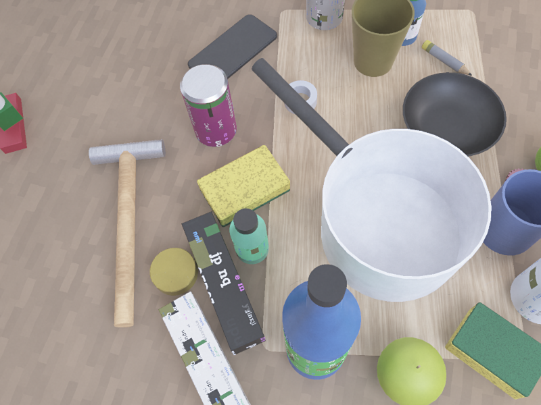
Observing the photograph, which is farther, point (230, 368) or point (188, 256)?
point (188, 256)

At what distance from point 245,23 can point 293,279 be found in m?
0.464

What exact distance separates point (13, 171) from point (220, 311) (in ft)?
1.345

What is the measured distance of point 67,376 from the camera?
0.674 m

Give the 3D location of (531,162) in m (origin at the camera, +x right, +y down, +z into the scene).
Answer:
(0.385, -0.059, 0.772)

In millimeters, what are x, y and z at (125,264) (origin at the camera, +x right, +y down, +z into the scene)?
(-197, 85, 709)

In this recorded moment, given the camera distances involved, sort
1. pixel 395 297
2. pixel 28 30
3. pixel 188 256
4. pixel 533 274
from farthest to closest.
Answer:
pixel 28 30, pixel 188 256, pixel 395 297, pixel 533 274

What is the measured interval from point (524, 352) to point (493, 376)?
0.046m

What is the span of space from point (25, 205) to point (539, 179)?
0.719 meters

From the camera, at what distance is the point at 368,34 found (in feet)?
2.467

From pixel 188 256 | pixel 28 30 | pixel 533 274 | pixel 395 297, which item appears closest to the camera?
pixel 533 274

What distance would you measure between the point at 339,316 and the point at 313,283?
0.071 meters

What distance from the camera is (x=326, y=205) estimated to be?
0.717 metres

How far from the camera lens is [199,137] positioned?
0.794 meters

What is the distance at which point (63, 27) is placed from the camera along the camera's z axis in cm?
93.1

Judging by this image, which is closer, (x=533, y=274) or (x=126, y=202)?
(x=533, y=274)

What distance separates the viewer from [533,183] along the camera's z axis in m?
0.673

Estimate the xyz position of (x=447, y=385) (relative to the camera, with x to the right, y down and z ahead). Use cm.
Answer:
(21.9, 22.8, 64.7)

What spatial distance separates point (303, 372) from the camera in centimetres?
62.4

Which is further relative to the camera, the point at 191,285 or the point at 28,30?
the point at 28,30

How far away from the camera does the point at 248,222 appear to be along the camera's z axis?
2.094 ft

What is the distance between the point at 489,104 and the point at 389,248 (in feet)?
0.914

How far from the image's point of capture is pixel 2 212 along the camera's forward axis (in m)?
0.780
